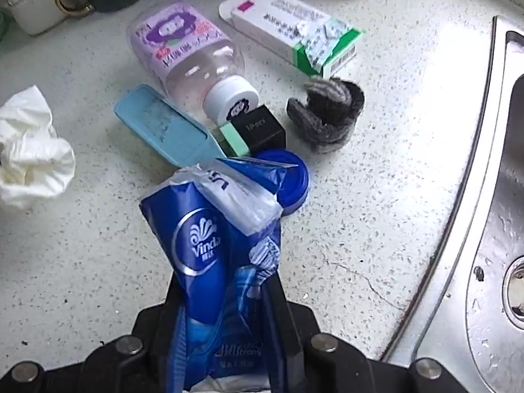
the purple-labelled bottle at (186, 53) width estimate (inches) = 2.7
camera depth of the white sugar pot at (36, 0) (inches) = 13.1
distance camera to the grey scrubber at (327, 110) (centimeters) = 21.7
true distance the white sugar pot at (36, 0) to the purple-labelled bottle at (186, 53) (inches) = 10.4
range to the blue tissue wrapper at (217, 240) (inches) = 4.1
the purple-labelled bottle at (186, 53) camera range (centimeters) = 24.3
